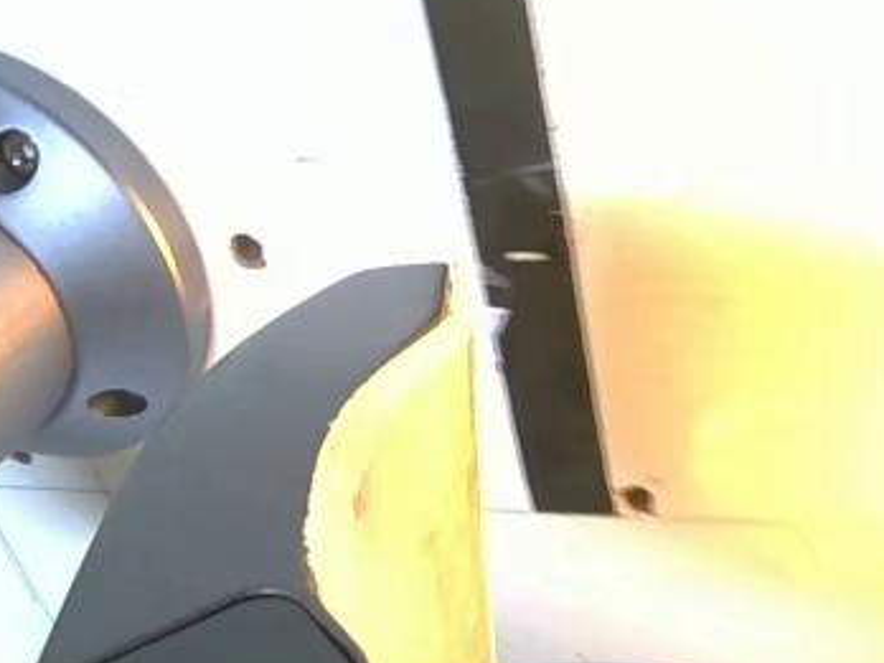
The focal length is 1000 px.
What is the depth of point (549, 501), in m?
0.237
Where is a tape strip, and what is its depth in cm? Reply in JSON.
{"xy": [509, 168], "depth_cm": 19.1}
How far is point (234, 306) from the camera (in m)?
0.228
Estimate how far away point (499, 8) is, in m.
0.174
